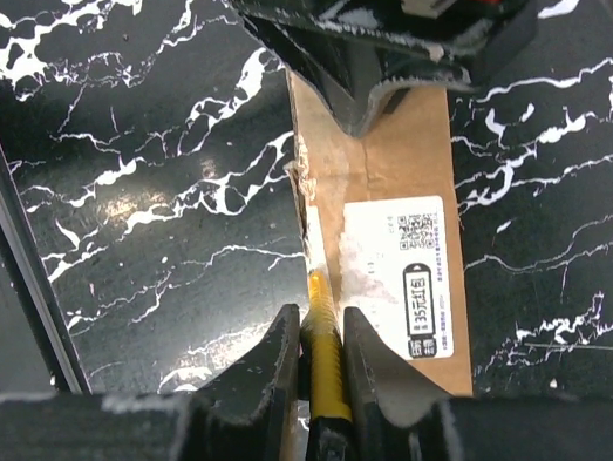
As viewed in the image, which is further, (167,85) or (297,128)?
(167,85)

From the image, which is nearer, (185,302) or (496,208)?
(496,208)

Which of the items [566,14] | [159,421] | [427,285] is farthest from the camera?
[566,14]

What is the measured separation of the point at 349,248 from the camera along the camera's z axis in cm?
21.4

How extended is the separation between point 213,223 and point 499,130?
0.610 feet

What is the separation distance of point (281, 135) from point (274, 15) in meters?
0.156

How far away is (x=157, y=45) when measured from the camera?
0.989ft

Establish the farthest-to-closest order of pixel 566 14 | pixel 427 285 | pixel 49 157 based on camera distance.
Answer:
pixel 49 157 → pixel 566 14 → pixel 427 285

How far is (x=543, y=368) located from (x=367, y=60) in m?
0.228

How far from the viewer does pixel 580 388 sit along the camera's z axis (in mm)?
269

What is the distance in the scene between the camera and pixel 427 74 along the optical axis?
10.7cm

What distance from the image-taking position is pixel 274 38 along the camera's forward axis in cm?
17.0

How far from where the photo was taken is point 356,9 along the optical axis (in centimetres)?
11.4

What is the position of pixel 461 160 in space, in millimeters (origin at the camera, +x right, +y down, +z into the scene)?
(94, -43, 277)

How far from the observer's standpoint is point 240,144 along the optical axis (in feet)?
0.968

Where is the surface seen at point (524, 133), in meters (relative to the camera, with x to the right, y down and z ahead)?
(0.131, -0.059, 0.272)

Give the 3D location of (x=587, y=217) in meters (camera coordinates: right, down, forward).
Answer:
(0.170, -0.008, 0.268)

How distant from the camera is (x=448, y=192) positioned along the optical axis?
8.27 inches

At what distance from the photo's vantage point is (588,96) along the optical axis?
10.53 inches

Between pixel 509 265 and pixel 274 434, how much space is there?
0.817ft

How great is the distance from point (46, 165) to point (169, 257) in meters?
0.103

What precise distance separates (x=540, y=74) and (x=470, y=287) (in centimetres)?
13.4

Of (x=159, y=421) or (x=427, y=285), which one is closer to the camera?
(x=159, y=421)
